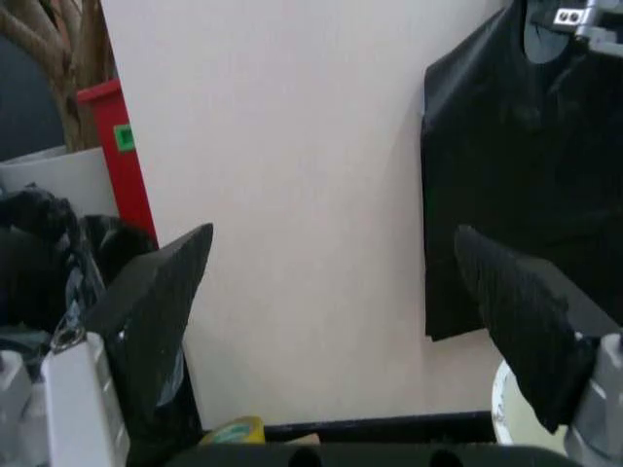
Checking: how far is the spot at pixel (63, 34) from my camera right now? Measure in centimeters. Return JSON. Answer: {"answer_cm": 81.4}
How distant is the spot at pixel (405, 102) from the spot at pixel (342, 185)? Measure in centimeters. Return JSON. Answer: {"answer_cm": 13.1}
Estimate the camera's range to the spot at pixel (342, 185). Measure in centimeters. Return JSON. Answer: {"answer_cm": 50.3}
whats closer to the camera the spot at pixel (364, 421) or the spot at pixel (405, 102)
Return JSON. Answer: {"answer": "spot at pixel (405, 102)"}
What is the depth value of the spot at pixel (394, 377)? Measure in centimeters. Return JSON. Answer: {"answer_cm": 59.0}
